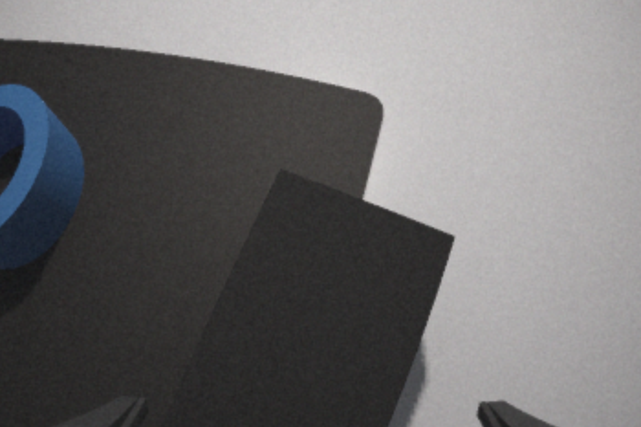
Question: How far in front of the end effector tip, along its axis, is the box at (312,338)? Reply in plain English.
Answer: Along where the gripper points, the separation between its tips and the box at (312,338) is 0.045 m.

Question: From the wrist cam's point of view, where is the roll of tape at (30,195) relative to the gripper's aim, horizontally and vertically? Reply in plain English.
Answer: For a straight-on approach to the roll of tape at (30,195), shift the end effector 0.153 m to the left and 0.049 m up.

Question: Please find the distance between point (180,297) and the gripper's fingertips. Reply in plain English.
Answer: The straight-line distance between the gripper tips and point (180,297) is 0.141 m.

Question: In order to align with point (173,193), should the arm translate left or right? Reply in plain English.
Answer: Point (173,193) lies to the gripper's left.

